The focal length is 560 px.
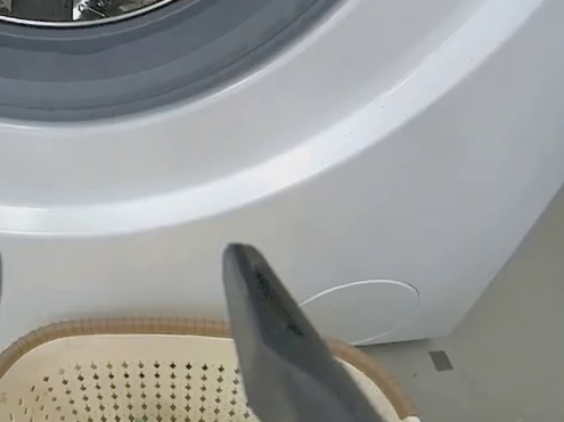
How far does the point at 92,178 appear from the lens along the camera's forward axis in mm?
355

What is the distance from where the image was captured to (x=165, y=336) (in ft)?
1.381

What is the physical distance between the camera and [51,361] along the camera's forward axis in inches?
15.87

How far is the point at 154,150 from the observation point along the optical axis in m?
0.354

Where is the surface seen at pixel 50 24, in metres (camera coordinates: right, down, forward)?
(-0.147, -0.122, 0.350)

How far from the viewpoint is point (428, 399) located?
1.906ft

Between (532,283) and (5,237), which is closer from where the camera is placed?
(5,237)

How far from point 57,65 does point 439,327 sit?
1.374 feet

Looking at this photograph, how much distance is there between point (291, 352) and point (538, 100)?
13.32 inches

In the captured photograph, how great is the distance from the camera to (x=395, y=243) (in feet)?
1.482

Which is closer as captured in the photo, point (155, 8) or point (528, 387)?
point (155, 8)

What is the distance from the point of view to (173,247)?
39.5cm

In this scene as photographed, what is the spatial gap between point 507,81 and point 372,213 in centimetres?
11.1

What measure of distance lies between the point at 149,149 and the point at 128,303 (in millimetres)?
143

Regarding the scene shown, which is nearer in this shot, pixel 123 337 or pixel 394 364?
pixel 123 337

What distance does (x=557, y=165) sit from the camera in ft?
1.403

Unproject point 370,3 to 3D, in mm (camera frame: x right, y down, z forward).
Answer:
(44, -108, 327)

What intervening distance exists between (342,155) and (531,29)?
4.43 inches

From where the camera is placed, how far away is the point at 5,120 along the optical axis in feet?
1.030

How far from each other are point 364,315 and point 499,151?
184mm

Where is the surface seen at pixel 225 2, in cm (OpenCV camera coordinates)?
(-3.3, -11.7, 33.0)
